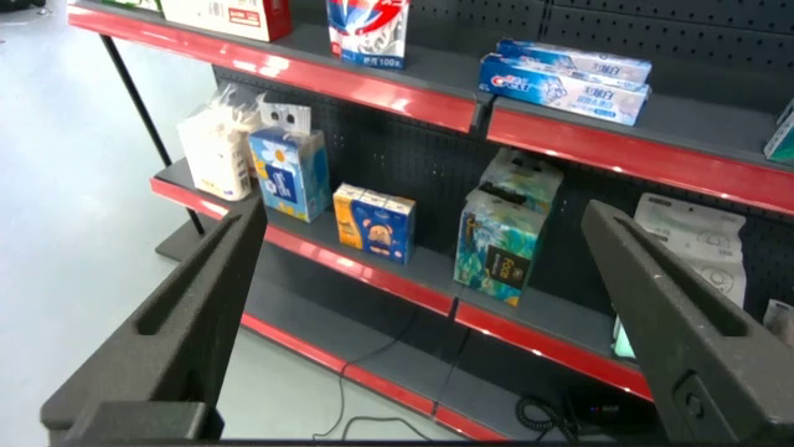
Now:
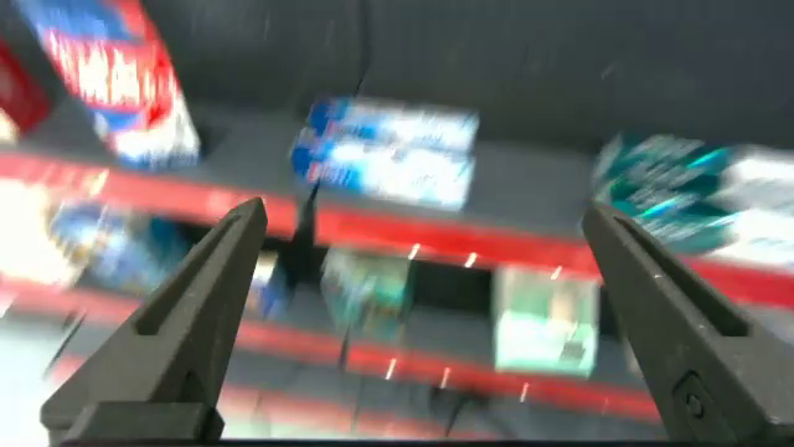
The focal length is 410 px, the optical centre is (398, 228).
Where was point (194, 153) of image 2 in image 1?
[400, 57]
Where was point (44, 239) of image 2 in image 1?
[230, 156]
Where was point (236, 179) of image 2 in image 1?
[428, 81]
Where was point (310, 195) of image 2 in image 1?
[490, 99]
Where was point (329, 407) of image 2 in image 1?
[412, 392]
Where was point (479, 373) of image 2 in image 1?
[595, 359]
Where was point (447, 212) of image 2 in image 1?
[619, 123]
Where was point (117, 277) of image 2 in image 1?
[269, 205]
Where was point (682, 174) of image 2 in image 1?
out of view
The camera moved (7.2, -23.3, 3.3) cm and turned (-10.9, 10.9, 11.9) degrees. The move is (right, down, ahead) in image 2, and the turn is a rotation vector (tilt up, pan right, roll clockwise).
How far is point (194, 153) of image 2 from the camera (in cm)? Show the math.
Match in image 1: (400, 57)
Lens distortion: small
With the camera's turn undone = (400, 57) rotated by (10.9, -10.9, -11.9) degrees = (268, -37)
Shift in y = -37 - 153 = -190 px
Pixels from centre = -37 - 228 = -265 px
Depth = (focal length * move down - pixels from centre * move ahead) / shift = (410 * (-23.3) - (-265) * 3.3) / (-190) = (-9553 - (-874.5)) / (-190) = -8678.5 / (-190) = 45.7 cm
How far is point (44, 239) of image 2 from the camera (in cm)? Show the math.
Match in image 1: (230, 156)
Lens distortion: small
With the camera's turn undone = (230, 156) rotated by (10.9, -10.9, -11.9) degrees = (96, 111)
Shift in y = 111 - 239 = -128 px
Pixels from centre = 111 - 228 = -117 px
Depth = (focal length * move down - pixels from centre * move ahead) / shift = (410 * (-23.3) - (-117) * 3.3) / (-128) = (-9553 - (-386.1)) / (-128) = -9166.9 / (-128) = 71.6 cm
